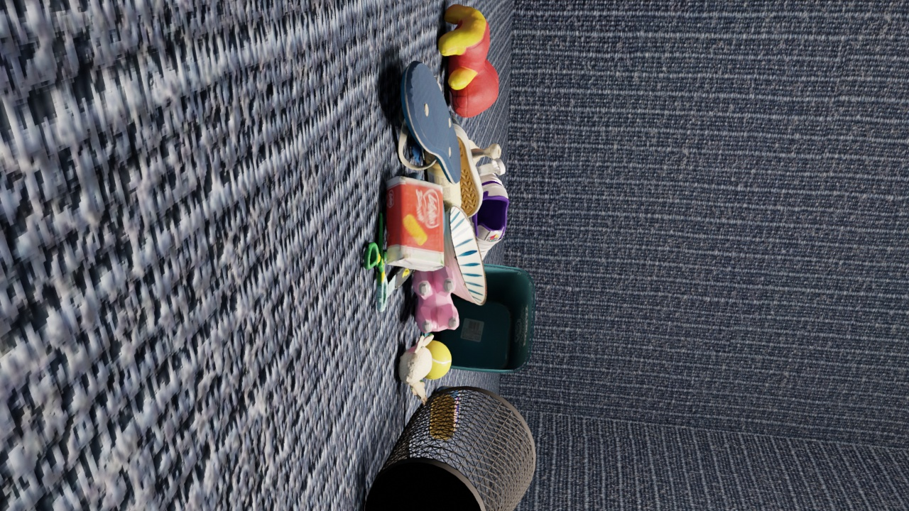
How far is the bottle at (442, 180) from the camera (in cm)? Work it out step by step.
Edges: (427, 152), (459, 208)
True size across the view ≈ 11.2 cm
Size in the image = √((459 - 427)² + (208 - 152)²) = 64 px
Focal length ≈ 650 px
Depth = focal length · true size / size in the image = 650 · 11.2 / 64 = 113.7 cm
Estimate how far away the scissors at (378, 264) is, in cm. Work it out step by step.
Edges: (379, 214), (385, 308)
True size across the view ≈ 11.8 cm
Size in the image = √((385 - 379)² + (308 - 214)²) = 94 px
Depth = focal length · true size / size in the image = 650 · 11.8 / 94 = 81.6 cm
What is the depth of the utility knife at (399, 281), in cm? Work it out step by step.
Edges: (410, 270), (390, 292)
True size across the view ≈ 4.4 cm
Size in the image = √((410 - 390)² + (292 - 270)²) = 30 px
Depth = focal length · true size / size in the image = 650 · 4.4 / 30 = 95.3 cm
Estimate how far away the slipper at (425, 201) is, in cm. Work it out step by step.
Edges: (425, 181), (431, 229)
True size across the view ≈ 7.3 cm
Size in the image = √((431 - 425)² + (229 - 181)²) = 48 px
Depth = focal length · true size / size in the image = 650 · 7.3 / 48 = 98.9 cm
